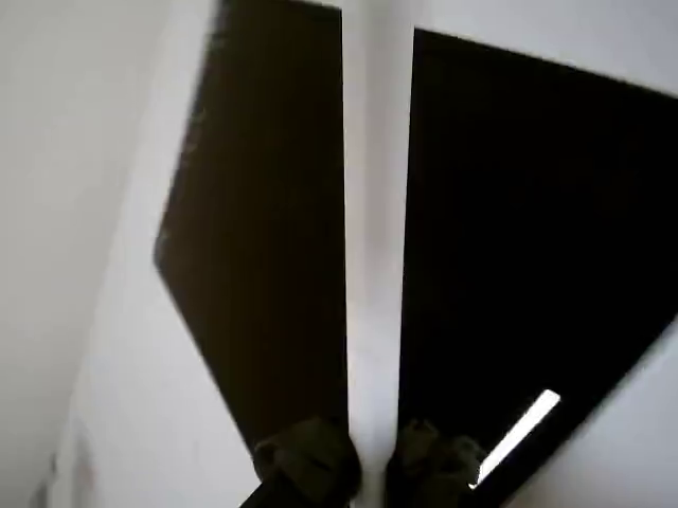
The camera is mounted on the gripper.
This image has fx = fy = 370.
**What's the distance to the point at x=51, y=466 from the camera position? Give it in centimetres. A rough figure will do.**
Its depth is about 55 centimetres.

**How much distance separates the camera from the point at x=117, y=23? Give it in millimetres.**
It's about 312 millimetres away.

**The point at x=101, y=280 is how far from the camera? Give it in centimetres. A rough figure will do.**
It's about 41 centimetres away.

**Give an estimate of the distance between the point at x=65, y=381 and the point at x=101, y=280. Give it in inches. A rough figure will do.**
It comes to 6 inches.

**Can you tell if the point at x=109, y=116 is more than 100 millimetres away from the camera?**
Yep.

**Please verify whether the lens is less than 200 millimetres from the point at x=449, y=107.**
Yep.

